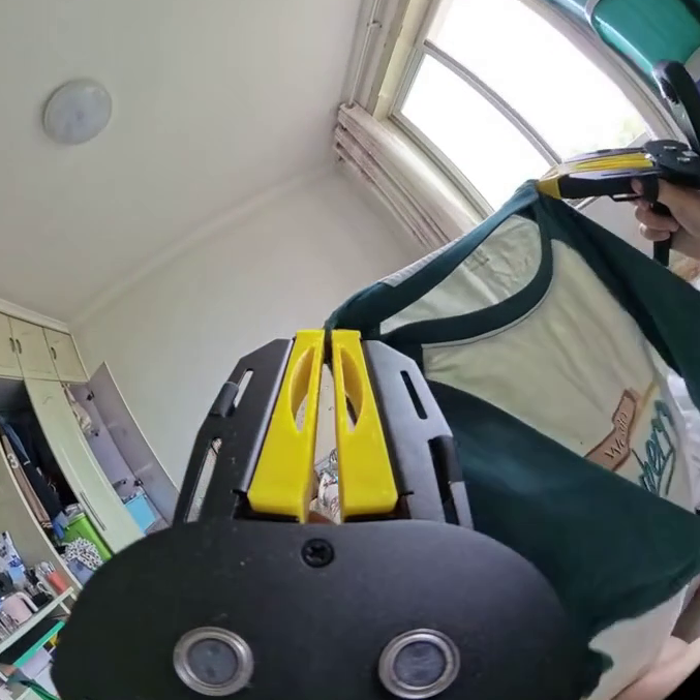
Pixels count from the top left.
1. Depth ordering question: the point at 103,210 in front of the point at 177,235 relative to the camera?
yes
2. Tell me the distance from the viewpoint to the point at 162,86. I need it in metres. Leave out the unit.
0.95
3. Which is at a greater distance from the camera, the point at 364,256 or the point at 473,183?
point at 364,256
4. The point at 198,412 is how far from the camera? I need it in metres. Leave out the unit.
2.18
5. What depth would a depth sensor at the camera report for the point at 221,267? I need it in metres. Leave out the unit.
2.37
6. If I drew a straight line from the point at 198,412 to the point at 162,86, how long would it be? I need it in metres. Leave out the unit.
2.33
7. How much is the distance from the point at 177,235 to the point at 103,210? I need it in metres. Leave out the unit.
0.79
